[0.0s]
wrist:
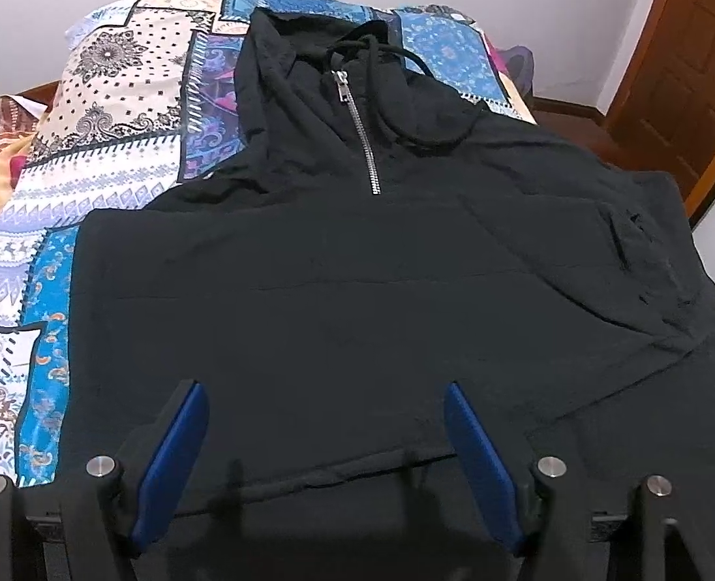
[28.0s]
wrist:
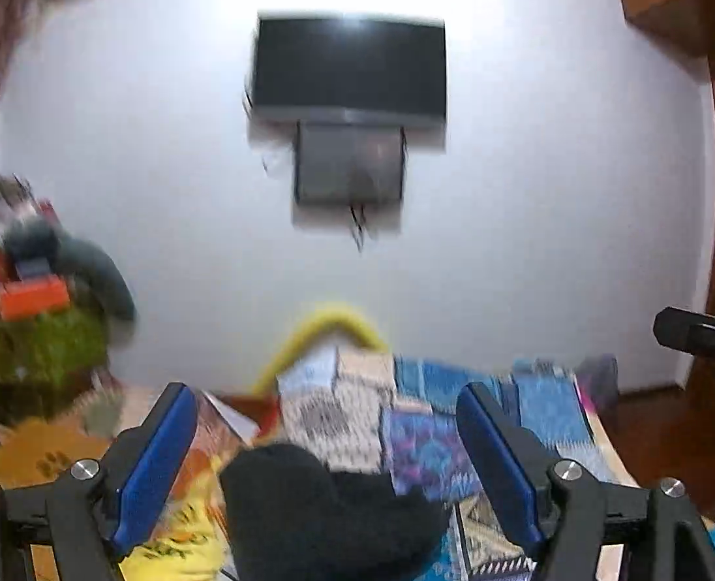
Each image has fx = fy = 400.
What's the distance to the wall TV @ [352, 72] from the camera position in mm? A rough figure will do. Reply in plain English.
Relative to the camera, the wall TV @ [352, 72] sits at a depth of 1333 mm.
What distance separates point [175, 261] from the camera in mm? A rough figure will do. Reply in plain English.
Point [175, 261] sits 1508 mm from the camera.
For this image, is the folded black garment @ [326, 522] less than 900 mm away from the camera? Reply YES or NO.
YES
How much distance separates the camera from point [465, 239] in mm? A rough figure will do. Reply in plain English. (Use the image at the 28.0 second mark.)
The depth at point [465, 239] is 1583 mm.
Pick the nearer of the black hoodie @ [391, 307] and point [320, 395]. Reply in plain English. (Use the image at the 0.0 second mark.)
Between the black hoodie @ [391, 307] and point [320, 395], the one closer to the camera is point [320, 395].
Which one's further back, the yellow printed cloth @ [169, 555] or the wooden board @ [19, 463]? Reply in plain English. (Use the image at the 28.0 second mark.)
For the yellow printed cloth @ [169, 555] versus the wooden board @ [19, 463], the deeper object is the wooden board.
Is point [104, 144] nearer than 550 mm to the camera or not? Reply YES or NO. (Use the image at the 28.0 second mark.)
NO
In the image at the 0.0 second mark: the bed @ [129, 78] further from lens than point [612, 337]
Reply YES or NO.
YES
